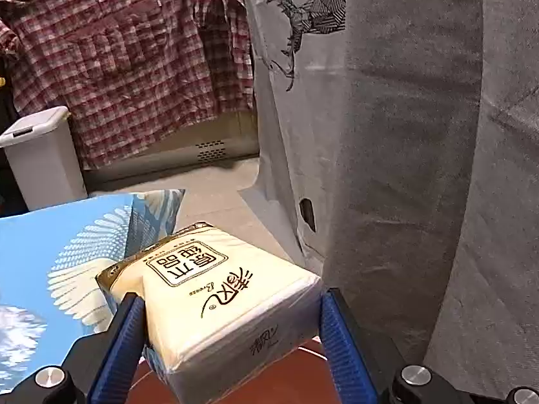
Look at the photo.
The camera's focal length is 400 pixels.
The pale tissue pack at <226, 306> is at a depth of 11.0 centimeters.
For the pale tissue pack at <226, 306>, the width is 4.8 centimeters.
